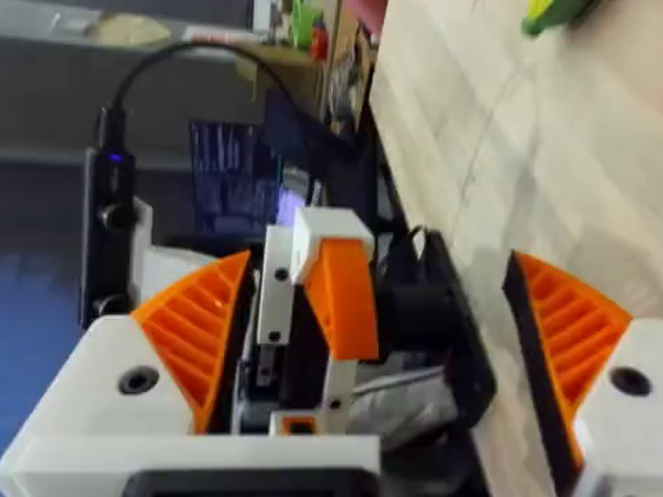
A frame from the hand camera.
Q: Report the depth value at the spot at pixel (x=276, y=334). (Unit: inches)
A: Estimated at 11.7 in.
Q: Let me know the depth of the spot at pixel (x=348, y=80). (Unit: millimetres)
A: I'd estimate 1099 mm.
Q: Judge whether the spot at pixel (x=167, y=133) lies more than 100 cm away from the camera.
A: Yes.
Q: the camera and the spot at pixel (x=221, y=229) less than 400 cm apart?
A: Yes.
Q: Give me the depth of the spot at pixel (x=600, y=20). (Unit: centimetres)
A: About 29.0 cm from the camera.
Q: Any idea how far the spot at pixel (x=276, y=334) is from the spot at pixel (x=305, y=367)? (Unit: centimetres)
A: roughly 2.9 cm
